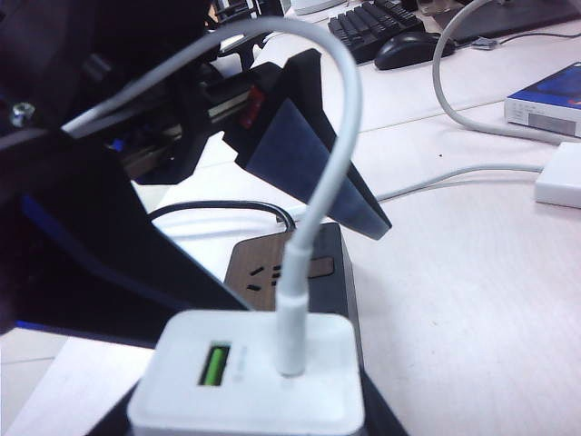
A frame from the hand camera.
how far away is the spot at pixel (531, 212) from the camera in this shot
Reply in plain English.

It's 26.5 centimeters away.

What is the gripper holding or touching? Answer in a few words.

A white charger with a cable

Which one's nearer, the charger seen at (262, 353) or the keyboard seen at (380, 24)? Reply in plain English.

The charger is closer to the camera.

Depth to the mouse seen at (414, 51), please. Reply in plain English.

It's roughly 58.3 centimeters from the lens.

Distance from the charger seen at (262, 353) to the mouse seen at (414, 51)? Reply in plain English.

Somewhere around 58.6 centimeters.

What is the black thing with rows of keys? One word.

Keyboard

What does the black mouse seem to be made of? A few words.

Plastic

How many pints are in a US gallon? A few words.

Eight pints

